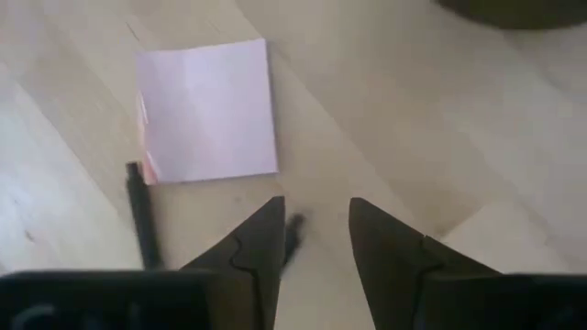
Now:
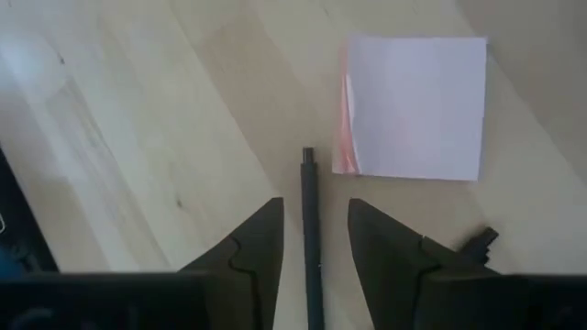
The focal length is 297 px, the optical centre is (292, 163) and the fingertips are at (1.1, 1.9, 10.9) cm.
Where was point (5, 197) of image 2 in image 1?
out of view
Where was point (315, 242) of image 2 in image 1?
[152, 253]
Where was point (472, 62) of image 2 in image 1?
[257, 63]
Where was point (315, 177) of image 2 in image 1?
[143, 190]
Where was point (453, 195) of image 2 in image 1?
[265, 189]
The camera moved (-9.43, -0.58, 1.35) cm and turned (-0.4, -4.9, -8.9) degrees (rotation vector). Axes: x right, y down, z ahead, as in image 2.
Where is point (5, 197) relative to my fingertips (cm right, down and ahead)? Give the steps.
Match in image 1: out of view, so can't triangulate
Depth ~ 23.2 cm
Right of the camera ~ -22.7 cm
Down from the camera ~ 2.7 cm
From the fingertips = (right, down, depth) - fingertips = (-22.7, 2.7, 23.2) - (1.1, 1.9, 10.9) = (-23.8, 0.8, 12.3) cm
Between the fingers? no
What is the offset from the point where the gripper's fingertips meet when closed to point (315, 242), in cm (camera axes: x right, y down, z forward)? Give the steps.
Match in image 1: (152, 253)
Lens distortion: small
With the camera's turn undone = (152, 253) rotated by (0.4, 4.9, 8.9) degrees = (171, 228)
Shift in x = 171 - 315 = -144 px
Pixels from centre = 171 - 292 = -121 px
Depth = (focal length * move right - pixels from centre * move ahead) / shift = (297 * (-9.43) - (-121) * 1.35) / (-144) = (-2800.71 - (-163.35)) / (-144) = -2637.36 / (-144) = 18.3 cm
Right of the camera = (x - centre x) * depth / focal length = (315 - 292) * 18.3 / 297 = 1.4 cm
Down from the camera = (y - centre y) * depth / focal length = (242 - 163) * 18.3 / 297 = 4.9 cm
From the fingertips = (right, down, depth) - fingertips = (1.4, 4.9, 18.3) - (1.1, 1.9, 10.9) = (0.3, 3.0, 7.4) cm
Between the fingers? no
